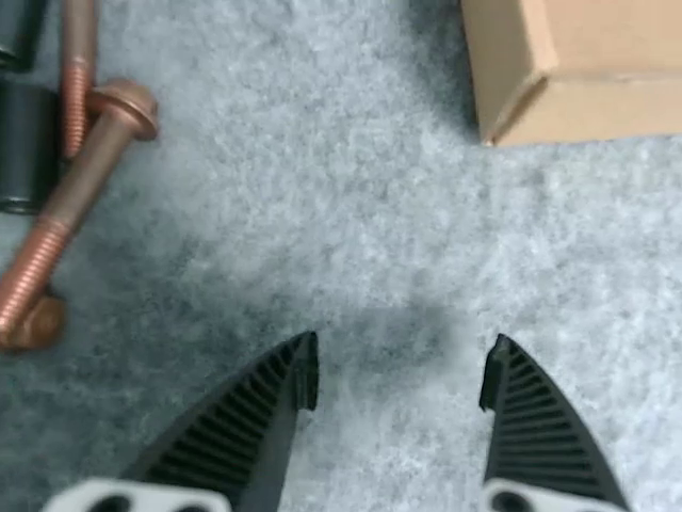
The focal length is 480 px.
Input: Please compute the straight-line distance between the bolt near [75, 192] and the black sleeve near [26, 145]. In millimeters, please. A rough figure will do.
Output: Approximately 19 mm.
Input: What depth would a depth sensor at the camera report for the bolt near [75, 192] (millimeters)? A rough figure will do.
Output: Approximately 120 mm.
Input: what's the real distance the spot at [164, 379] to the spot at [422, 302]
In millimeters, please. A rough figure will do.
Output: Approximately 72 mm.
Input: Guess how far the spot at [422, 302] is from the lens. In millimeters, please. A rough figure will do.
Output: Approximately 133 mm.
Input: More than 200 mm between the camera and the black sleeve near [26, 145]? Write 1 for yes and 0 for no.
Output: 0
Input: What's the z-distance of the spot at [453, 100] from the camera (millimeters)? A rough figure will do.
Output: Approximately 142 mm.
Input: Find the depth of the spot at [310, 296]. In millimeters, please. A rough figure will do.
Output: Approximately 132 mm.
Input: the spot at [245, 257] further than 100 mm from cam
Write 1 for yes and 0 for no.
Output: 1
